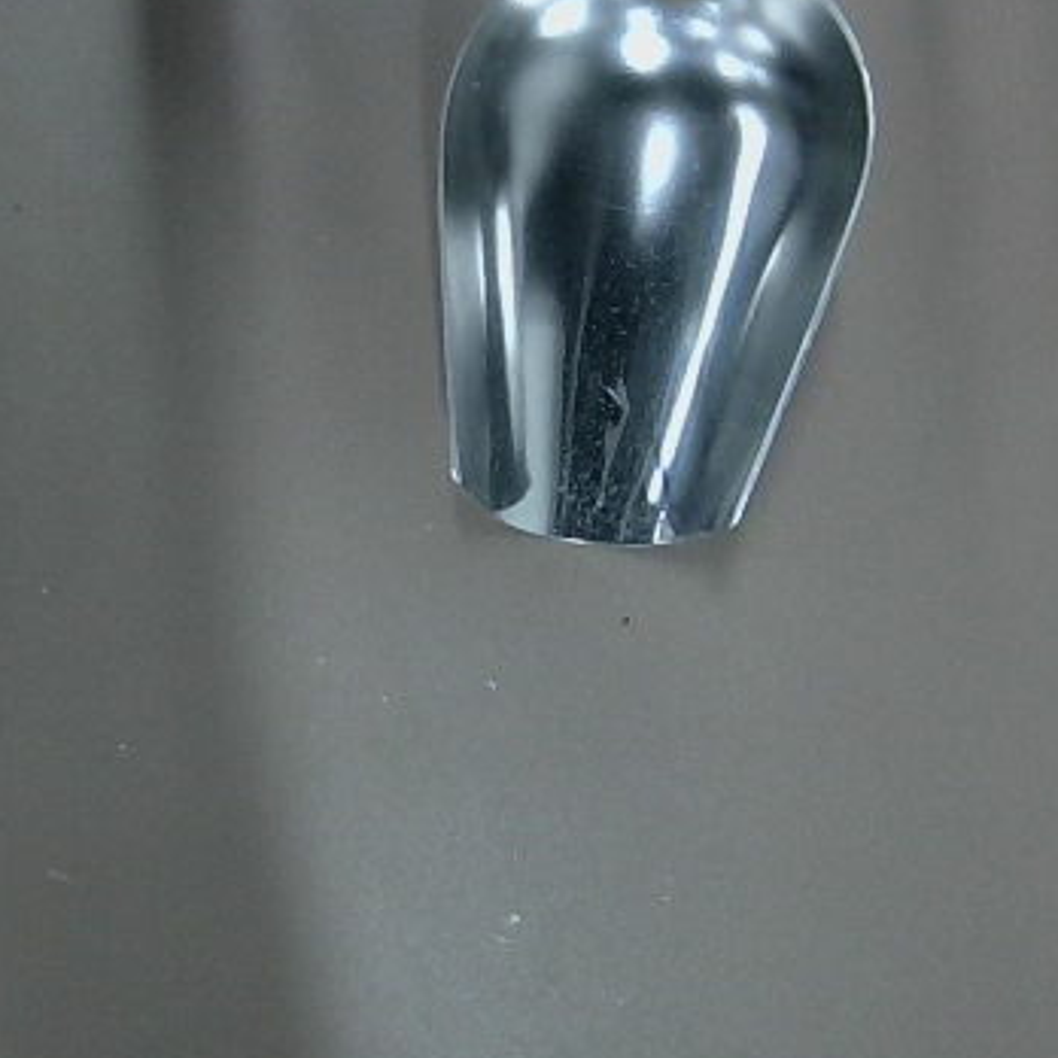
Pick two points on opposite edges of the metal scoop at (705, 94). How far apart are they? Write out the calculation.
True size ≈ 9.6 cm
Opposite edges: (448, 94), (867, 94)
Size in pixels = 867 - 448 = 419 px
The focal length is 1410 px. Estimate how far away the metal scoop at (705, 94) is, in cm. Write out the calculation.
Depth = focal length × true size / size in pixels = 1410 × 9.6 / 419 = 32.3 cm
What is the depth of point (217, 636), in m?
0.356
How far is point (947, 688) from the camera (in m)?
0.357
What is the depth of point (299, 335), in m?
0.357
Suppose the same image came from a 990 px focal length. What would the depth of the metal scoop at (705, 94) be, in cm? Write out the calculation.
Depth = focal length × true size / size in pixels = 990 × 9.6 / 419 = 22.7 cm
